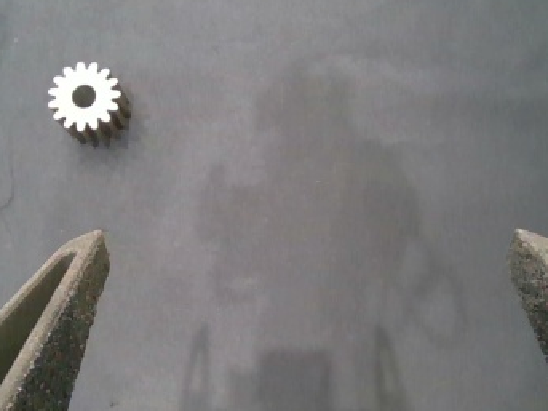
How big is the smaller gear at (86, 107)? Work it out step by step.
Actual size ~ 4.0 cm
Endpoints: (66, 128), (114, 79)
Size in pixels = sqrt((114 - 66)**2 + (128 - 79)**2) = 69 px
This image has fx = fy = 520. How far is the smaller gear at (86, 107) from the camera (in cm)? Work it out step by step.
Distance from the camera = focal length * actual size / size in pixels = 520 * 4.0 / 69 = 30.1 cm
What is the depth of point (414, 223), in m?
0.313
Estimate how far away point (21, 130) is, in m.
0.324
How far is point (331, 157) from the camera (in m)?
0.319
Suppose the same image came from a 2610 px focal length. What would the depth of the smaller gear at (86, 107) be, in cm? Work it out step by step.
Distance from the camera = focal length * actual size / size in pixels = 2610 * 4.0 / 69 = 151.3 cm
